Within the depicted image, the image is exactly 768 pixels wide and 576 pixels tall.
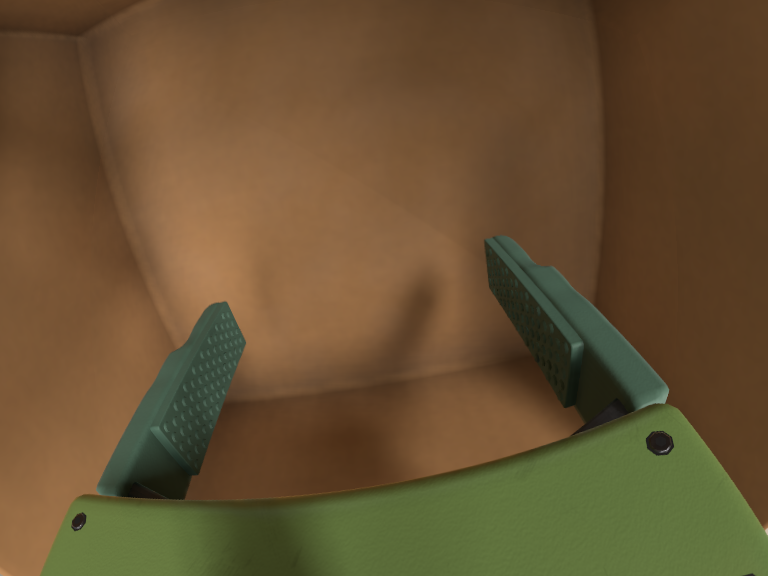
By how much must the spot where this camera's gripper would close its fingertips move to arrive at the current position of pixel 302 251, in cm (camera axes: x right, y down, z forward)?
(-3.1, -2.1, 4.2)

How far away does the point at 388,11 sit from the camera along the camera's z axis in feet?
0.446

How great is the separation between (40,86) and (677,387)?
1.066ft

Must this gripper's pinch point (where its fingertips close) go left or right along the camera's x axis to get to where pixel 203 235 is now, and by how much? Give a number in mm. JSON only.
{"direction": "left", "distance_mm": 84}

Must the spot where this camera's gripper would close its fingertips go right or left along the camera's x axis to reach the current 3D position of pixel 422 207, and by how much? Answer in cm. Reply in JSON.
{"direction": "right", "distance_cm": 3.0}

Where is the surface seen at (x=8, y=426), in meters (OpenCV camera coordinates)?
(-0.131, 0.048, 0.076)

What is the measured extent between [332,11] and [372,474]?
21.9 cm

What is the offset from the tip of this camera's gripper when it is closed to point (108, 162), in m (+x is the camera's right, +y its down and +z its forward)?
(-0.136, -0.069, 0.008)

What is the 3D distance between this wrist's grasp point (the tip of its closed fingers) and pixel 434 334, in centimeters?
8.5

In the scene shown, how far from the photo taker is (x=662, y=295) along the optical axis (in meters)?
0.142

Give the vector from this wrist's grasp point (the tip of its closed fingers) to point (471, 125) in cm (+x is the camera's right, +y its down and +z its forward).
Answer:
(5.2, -8.0, 1.7)

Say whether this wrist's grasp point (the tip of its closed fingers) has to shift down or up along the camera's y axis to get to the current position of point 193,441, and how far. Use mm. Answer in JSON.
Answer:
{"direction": "down", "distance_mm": 43}

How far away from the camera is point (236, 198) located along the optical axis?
0.172 metres

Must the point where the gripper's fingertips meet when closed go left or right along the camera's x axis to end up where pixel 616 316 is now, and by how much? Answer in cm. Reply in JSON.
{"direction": "right", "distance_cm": 14.5}

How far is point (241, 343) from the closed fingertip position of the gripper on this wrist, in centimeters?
5.3

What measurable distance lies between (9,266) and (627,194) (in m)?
0.274

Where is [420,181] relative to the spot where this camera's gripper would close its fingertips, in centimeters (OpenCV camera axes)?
(2.8, -5.4, 2.9)

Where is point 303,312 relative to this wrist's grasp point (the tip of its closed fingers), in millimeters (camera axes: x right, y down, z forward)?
(-34, 11, 59)

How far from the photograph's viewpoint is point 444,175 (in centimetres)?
17.4

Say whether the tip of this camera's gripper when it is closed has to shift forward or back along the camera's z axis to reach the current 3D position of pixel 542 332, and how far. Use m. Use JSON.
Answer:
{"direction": "back", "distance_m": 0.051}
